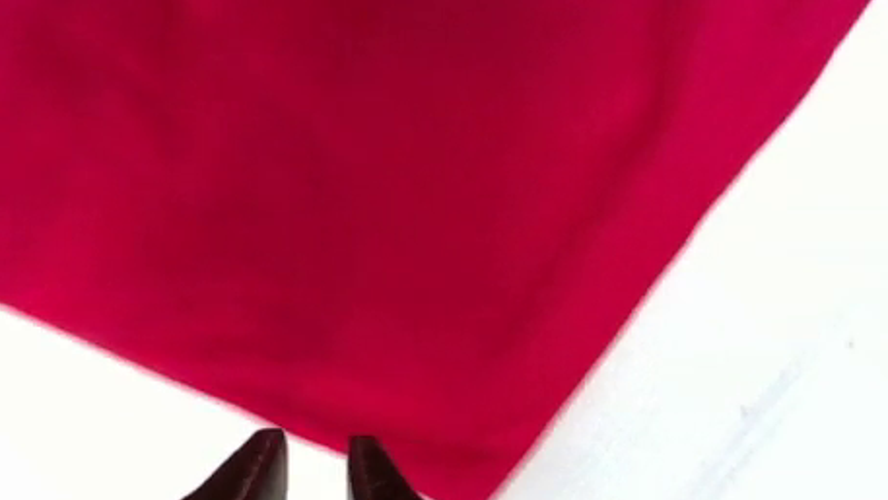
Q1. Robot, how far are your fingertips from the red cloth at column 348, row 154? Measure in cm. Tell me briefly.
A1. About 7.9 centimeters.

